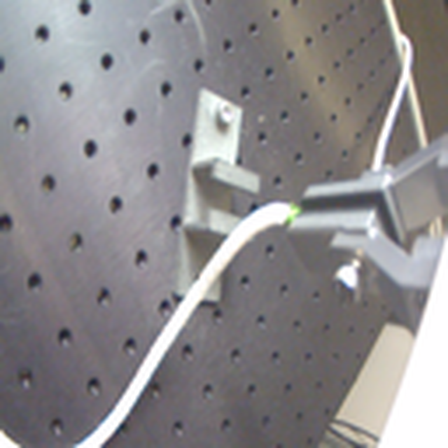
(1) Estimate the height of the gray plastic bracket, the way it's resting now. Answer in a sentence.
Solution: The gray plastic bracket stands 2.8 cm high.
